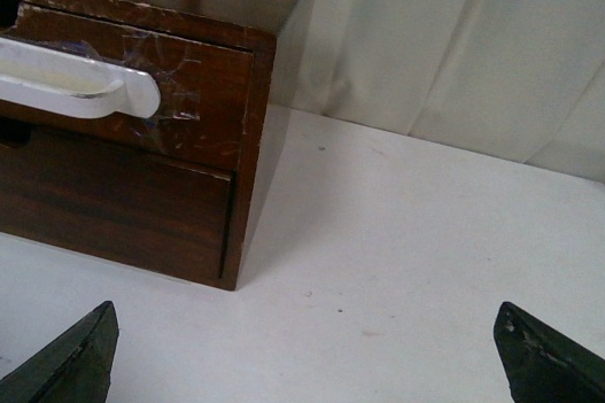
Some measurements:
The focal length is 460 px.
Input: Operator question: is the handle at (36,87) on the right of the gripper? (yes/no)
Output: no
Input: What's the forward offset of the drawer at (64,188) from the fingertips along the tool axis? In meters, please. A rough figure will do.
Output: 0.23 m
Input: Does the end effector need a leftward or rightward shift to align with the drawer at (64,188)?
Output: left
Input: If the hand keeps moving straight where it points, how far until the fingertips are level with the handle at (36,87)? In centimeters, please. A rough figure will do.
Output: 18 cm
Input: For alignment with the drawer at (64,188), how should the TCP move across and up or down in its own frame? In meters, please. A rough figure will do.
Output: left: 0.15 m, down: 0.09 m
